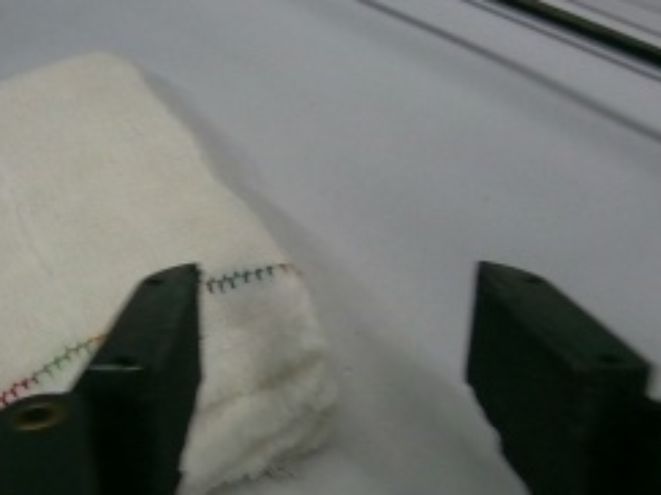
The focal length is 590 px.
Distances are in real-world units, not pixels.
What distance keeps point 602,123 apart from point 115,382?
15.7 centimetres

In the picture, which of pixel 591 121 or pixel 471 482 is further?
pixel 591 121

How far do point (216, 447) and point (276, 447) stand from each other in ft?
0.042

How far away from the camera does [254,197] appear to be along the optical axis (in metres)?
0.166

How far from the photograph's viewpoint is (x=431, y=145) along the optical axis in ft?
0.569

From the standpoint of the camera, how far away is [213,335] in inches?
4.97

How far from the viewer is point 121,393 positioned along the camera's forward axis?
0.065 meters

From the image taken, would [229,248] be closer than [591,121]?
Yes

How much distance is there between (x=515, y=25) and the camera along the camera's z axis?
0.658ft

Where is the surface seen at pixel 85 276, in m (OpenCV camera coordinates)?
(-0.062, 0.007, 0.145)

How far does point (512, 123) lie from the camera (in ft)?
0.579

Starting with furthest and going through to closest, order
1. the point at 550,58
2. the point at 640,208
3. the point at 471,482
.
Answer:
the point at 550,58 > the point at 640,208 > the point at 471,482

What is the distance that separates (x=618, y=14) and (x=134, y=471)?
0.203 metres

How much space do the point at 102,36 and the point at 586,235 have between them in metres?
0.173

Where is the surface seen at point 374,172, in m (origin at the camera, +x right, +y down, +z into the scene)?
(0.012, -0.021, 0.169)

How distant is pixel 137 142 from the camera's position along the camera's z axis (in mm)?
169

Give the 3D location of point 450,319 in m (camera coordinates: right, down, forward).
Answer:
(0.028, 0.017, 0.143)

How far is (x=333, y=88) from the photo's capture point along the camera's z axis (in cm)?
18.9

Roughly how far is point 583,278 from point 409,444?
0.060 m

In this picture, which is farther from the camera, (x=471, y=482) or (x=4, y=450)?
(x=471, y=482)

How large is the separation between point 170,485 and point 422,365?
77 millimetres

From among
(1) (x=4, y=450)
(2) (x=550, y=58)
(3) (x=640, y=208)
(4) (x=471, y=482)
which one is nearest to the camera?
(1) (x=4, y=450)

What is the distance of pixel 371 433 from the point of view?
128 millimetres
